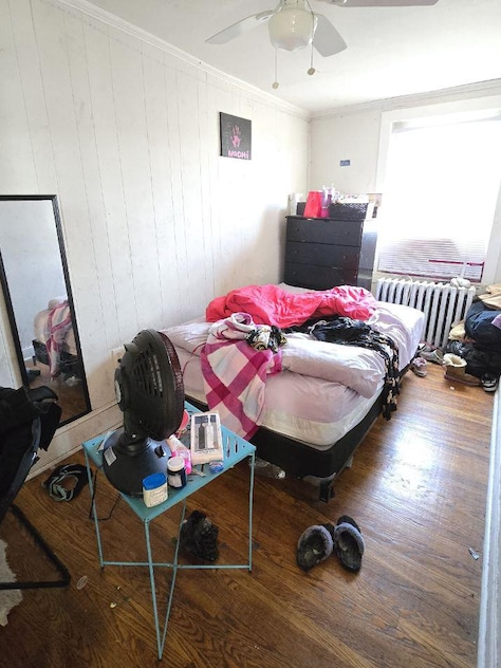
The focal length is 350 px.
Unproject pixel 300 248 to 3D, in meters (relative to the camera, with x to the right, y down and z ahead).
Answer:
(0.51, -0.92, 3.67)

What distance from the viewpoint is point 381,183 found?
11.9 feet

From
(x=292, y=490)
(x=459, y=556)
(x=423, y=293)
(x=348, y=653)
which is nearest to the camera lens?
(x=348, y=653)

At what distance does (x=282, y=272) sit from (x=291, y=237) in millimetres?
428

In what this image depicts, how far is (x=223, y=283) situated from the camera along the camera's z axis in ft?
10.2

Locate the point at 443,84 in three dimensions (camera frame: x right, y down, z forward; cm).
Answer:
(164, -216, 300)

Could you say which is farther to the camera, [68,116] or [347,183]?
[347,183]

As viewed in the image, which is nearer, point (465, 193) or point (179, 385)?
point (179, 385)

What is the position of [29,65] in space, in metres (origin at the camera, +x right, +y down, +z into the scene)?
(-1.07, -1.30, 1.51)

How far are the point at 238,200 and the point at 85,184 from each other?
4.99 feet

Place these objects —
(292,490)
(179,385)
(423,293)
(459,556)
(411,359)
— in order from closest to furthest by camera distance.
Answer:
(179,385) → (459,556) → (292,490) → (411,359) → (423,293)

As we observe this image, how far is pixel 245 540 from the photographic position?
1.63 meters

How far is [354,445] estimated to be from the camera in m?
1.96

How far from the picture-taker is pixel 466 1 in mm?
1741

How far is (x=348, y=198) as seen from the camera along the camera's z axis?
3.63 meters

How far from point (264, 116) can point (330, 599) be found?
354 centimetres

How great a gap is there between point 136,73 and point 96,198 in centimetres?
83

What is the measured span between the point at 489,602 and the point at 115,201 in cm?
254

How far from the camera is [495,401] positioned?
110 inches

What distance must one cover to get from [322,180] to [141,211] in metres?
2.53

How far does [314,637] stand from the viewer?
1.30 m

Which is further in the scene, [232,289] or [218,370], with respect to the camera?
[232,289]

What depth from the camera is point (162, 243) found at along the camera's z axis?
2417 mm
